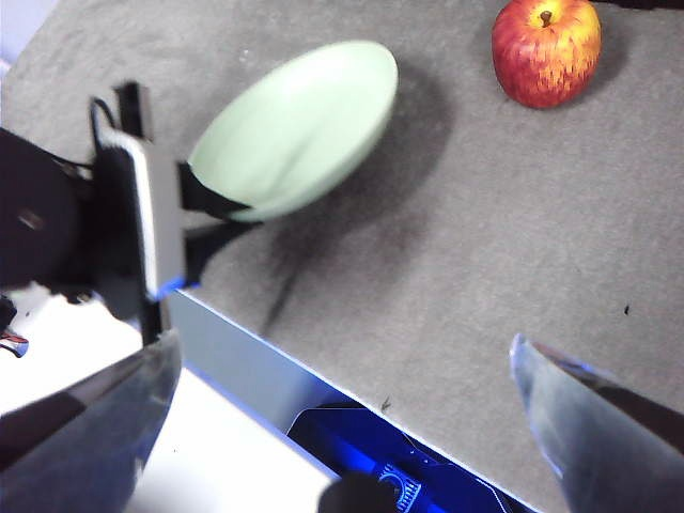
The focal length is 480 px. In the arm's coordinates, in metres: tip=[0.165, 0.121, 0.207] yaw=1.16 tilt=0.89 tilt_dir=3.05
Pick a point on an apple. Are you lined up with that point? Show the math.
Apple: pixel (545, 40)
Spot straight below the gripper: (461, 432)
Error right in the image: about 0.086 m
Error up in the image: about 0.224 m
Image right, in the arm's axes = (cos(yaw), sin(yaw)) = (cos(1.16), sin(1.16)) = (0.399, 0.917)
Image up, in the arm's axes = (-sin(yaw), cos(yaw)) = (-0.917, 0.399)
Move = error right * image right + error up * image up = 0.086 * (0.399, 0.917) + 0.224 * (-0.917, 0.399) = (-0.171, 0.168) m
New position = tip + move = (0.165, 0.121) + (-0.171, 0.168) = (-0.006, 0.289) m
Distance to move = sqrt((-0.171)^2 + 0.168^2) = 0.240 m
Lined up (within 0.02 m)? 0.240 >= 0.02, so no
